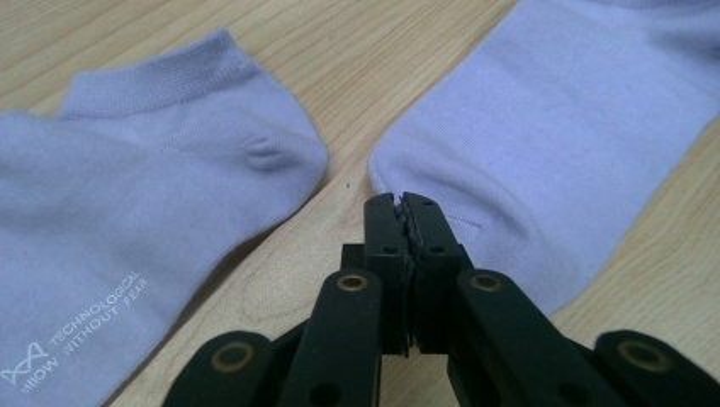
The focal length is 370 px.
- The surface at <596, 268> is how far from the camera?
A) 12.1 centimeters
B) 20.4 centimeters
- A
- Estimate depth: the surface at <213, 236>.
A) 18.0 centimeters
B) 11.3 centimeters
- B
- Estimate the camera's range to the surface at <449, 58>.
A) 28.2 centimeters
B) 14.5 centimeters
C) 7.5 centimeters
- B
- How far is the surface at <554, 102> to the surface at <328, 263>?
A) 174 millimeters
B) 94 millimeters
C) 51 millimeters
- B
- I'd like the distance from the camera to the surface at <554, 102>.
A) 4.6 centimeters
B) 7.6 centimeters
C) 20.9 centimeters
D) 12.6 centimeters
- D
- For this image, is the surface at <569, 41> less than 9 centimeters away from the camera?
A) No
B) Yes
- A
